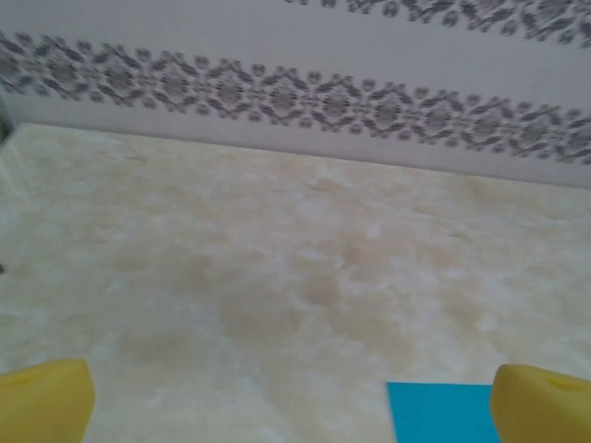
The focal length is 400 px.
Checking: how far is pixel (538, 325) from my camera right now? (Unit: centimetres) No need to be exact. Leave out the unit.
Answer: 37
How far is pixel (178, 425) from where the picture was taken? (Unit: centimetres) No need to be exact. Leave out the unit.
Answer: 27
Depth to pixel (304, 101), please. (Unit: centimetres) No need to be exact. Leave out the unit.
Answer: 45
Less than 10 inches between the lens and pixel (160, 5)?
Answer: no
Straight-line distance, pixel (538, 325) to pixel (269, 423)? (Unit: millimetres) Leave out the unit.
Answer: 262
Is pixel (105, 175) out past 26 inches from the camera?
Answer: no
